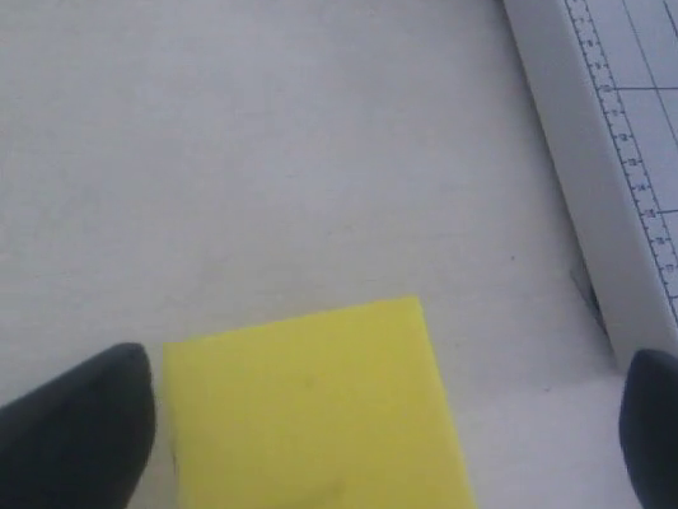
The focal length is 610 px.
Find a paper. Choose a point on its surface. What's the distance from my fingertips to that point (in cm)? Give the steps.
Where the fingertips would meet: pixel (396, 396), depth ≈ 12.1 cm
Paper: pixel (323, 475), depth ≈ 13.0 cm
Ahead = object depth - fingertip depth = 13.0 - 12.1 = 0.9 cm
Right of the fingertips ≈ -1.6 cm
Down from the fingertips ≈ 1.9 cm
Distance = √(ahead² + right² + down²) = √(0.9² + (-1.6)² + 1.9²) = 2.6 cm
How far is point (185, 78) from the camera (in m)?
0.220
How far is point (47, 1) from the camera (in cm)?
21.4
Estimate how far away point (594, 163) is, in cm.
22.8
